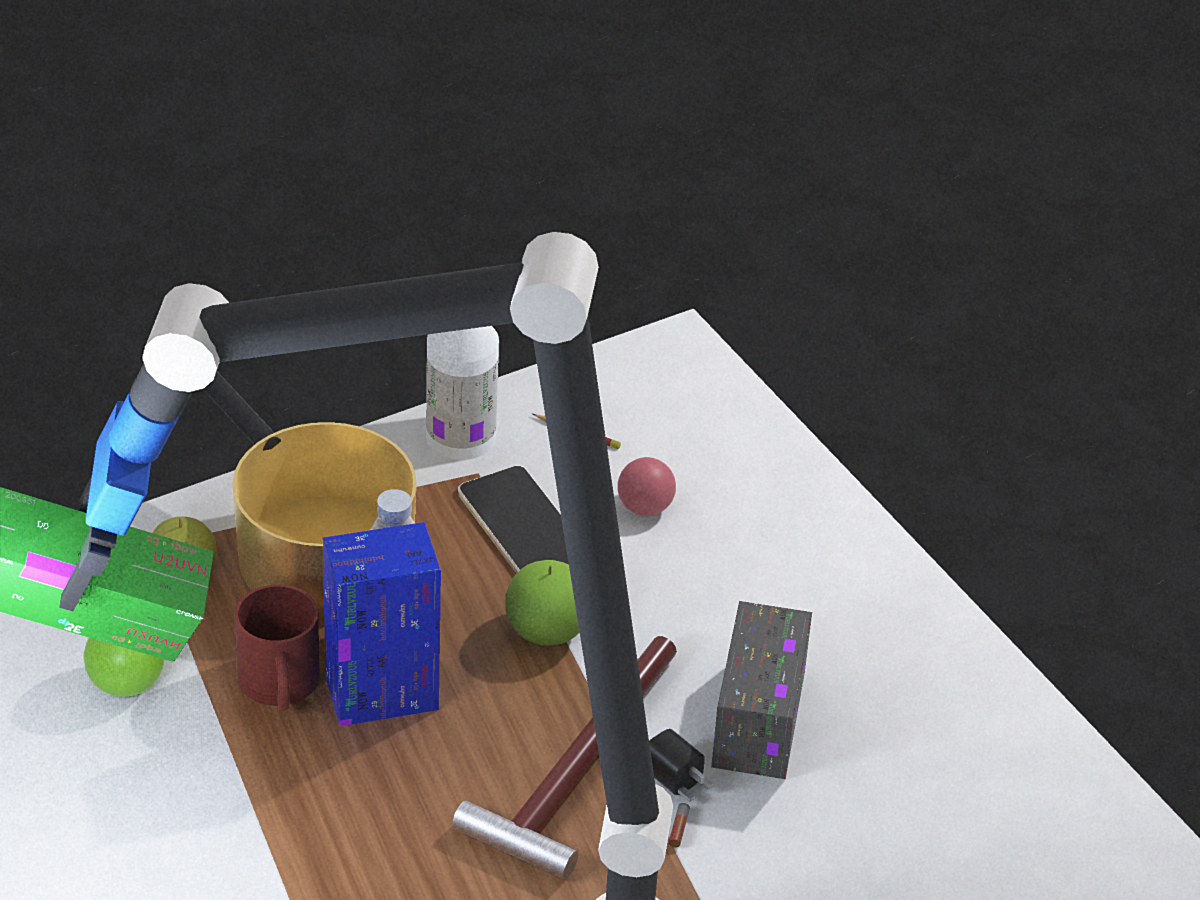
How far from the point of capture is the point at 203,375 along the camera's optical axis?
223.7cm

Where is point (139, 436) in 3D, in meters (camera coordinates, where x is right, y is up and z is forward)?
(-0.338, 0.010, 2.295)

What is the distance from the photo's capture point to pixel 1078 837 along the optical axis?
2743mm

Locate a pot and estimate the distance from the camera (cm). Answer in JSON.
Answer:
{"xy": [304, 491], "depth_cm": 300.8}

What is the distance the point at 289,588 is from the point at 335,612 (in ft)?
0.361

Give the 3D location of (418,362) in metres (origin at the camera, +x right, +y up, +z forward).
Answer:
(-0.261, 0.126, 4.502)

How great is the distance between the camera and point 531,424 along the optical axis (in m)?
3.119

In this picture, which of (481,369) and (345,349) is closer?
(481,369)

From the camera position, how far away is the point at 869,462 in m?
4.384

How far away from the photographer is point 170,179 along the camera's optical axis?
15.746 ft

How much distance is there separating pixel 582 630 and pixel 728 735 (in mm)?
417

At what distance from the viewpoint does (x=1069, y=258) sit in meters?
4.752

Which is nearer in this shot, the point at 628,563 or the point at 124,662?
the point at 124,662

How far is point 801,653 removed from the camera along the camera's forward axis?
2.785 metres

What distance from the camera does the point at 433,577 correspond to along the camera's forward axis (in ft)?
8.881

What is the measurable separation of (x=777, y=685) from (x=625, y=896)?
28.6cm

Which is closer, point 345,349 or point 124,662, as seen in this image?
point 124,662

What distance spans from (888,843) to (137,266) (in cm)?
221.4
